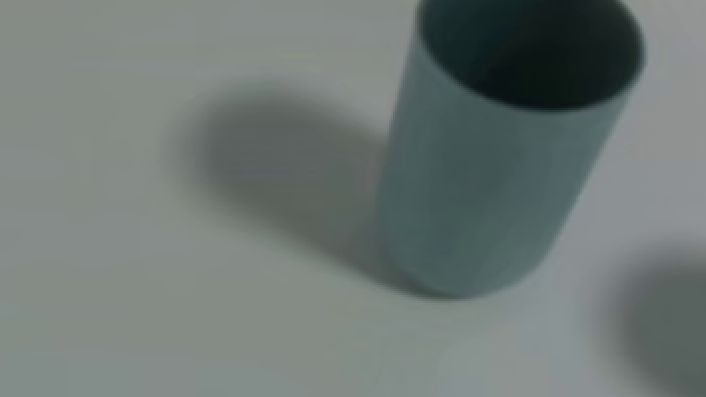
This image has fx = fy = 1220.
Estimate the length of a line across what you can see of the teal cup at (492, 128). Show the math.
Physical size ≈ 6.1 cm
Edge pixels: (398, 107), (598, 152)
Size in pixels = √((598 − 398)² + (152 − 107)²) = 205 px
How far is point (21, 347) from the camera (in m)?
0.395
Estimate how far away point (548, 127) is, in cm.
34.3
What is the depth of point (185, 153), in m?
0.459
